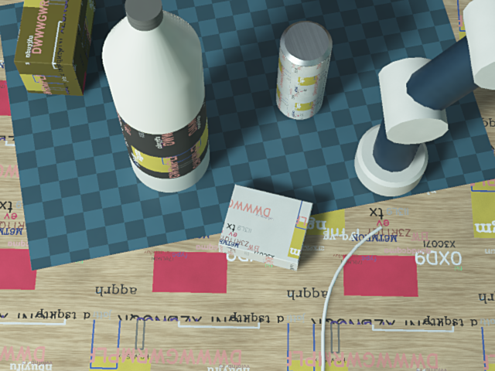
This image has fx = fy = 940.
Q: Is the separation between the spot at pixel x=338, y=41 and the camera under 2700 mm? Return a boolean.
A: true
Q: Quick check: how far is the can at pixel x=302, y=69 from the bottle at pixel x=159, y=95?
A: approximately 193 mm
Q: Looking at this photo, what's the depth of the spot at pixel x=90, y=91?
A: approximately 1081 mm
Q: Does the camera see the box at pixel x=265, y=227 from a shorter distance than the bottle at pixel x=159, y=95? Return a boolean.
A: false
